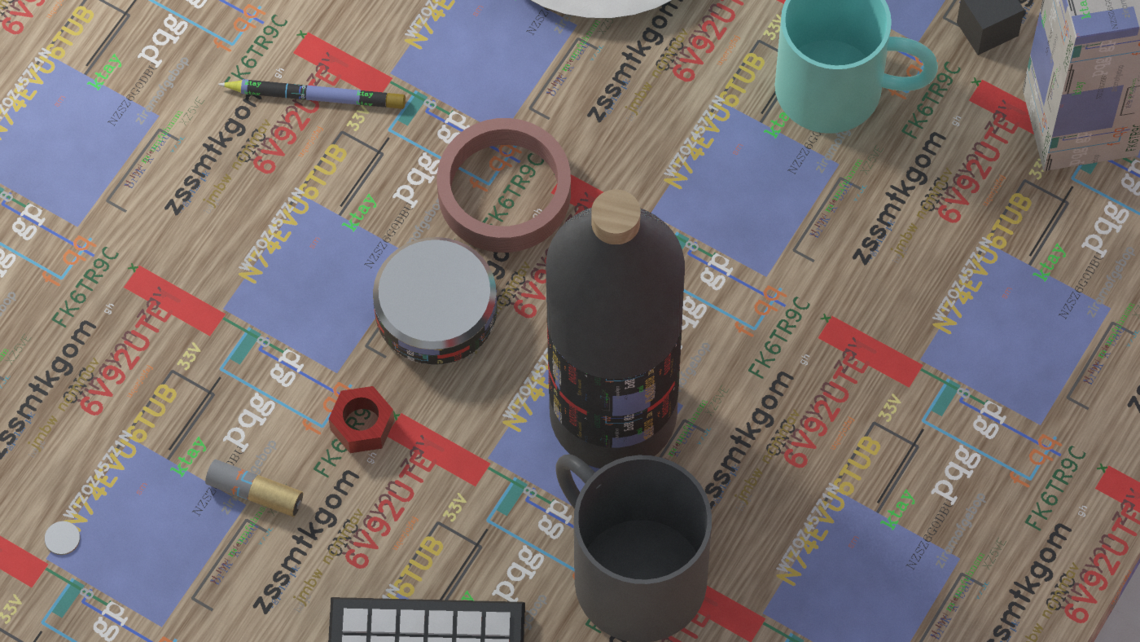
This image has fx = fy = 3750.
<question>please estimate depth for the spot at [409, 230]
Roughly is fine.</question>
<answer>2.6 metres</answer>
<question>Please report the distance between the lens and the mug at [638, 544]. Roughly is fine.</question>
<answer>2.5 metres</answer>
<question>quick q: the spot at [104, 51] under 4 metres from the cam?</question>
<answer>yes</answer>
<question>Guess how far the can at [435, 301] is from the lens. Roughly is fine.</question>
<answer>2.6 metres</answer>
